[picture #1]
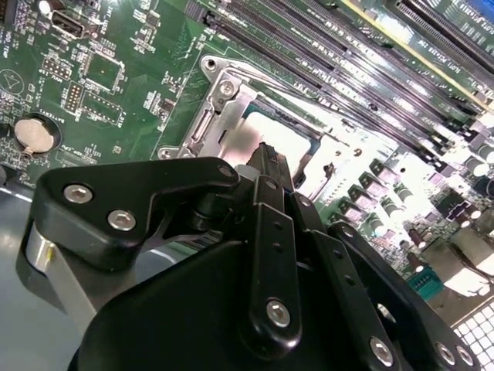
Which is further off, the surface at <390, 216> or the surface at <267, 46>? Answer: the surface at <390, 216>
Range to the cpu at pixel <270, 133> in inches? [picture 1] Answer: 6.4 inches
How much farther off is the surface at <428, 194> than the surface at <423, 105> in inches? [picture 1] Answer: 1.2 inches
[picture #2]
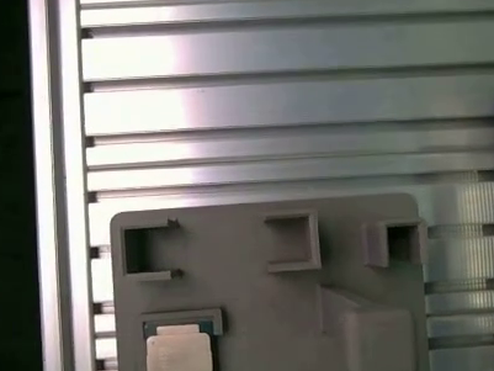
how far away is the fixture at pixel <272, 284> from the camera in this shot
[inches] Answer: 13.3 inches
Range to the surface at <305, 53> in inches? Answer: 14.3 inches
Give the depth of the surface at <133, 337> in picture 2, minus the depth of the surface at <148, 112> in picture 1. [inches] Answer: 6.6 inches
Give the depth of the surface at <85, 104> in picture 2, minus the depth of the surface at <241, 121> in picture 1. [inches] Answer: 7.9 inches
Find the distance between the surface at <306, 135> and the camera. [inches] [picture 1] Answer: 6.5 inches
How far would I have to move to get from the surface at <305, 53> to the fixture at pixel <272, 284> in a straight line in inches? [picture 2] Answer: 6.6 inches
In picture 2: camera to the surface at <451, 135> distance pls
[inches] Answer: 14.1 inches
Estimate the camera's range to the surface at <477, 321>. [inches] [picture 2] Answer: 13.4 inches
